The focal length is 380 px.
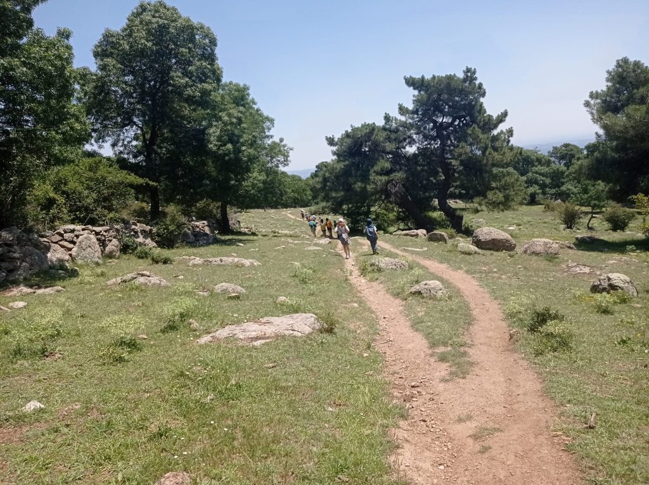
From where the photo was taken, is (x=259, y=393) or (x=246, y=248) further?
(x=246, y=248)

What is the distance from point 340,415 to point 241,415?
183cm

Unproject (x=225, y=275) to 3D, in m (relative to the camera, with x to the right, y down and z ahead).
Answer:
(-4.67, 1.55, 18.20)

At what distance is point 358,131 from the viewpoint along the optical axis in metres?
43.7

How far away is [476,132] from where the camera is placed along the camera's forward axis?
38.8 m

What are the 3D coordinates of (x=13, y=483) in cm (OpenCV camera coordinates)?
(-415, 322, 513)

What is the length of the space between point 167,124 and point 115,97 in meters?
3.90

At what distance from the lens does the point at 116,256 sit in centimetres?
2188

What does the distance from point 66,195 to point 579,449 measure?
1019 inches

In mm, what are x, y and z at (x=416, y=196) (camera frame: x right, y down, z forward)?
(10315, -5175, 43281)

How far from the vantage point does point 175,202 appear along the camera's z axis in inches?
1344

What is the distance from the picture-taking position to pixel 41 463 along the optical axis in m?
5.48

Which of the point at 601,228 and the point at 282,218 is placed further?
the point at 282,218

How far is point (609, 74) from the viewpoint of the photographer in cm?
3475

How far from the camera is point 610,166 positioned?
33375 millimetres

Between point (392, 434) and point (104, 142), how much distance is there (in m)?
32.5

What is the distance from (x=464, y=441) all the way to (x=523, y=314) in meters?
6.84

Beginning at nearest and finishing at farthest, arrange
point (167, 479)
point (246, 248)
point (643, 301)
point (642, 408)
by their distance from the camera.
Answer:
point (167, 479), point (642, 408), point (643, 301), point (246, 248)

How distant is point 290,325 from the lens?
1120 centimetres

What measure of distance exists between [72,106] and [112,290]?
8850 mm

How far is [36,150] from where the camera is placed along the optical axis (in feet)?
52.3

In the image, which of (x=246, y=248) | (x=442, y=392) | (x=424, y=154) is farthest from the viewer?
(x=424, y=154)
